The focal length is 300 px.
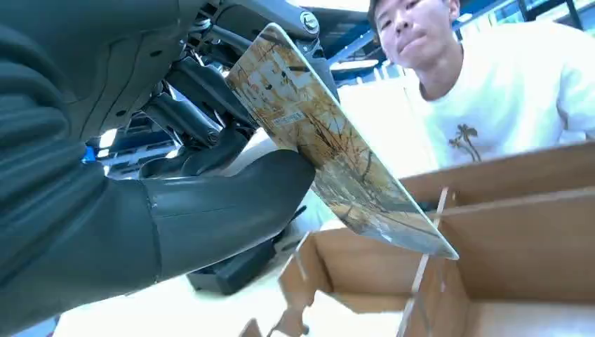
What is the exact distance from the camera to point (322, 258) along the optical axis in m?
0.20

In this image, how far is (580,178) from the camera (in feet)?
0.38

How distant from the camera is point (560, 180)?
0.12m

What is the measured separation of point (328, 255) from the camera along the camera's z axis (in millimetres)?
200

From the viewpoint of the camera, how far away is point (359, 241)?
177 millimetres

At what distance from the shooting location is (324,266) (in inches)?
8.08
